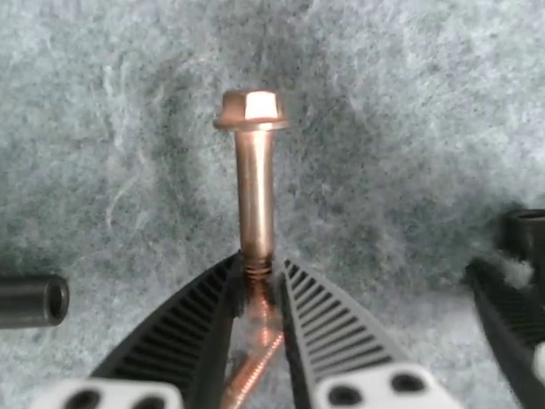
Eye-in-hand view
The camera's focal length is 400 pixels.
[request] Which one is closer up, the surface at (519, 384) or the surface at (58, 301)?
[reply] surface at (519, 384)
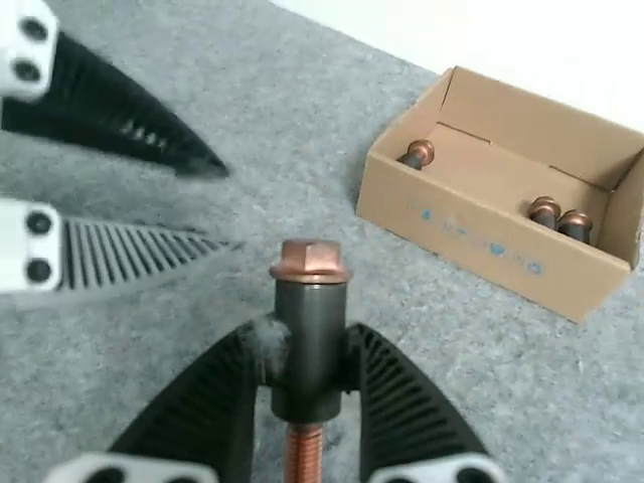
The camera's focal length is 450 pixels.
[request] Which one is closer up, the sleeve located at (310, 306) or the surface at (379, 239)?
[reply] sleeve located at (310, 306)
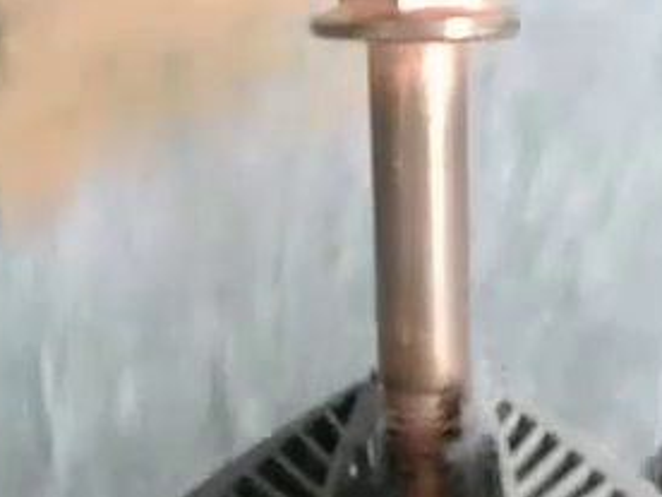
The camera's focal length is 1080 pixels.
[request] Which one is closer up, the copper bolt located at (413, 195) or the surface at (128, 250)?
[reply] copper bolt located at (413, 195)
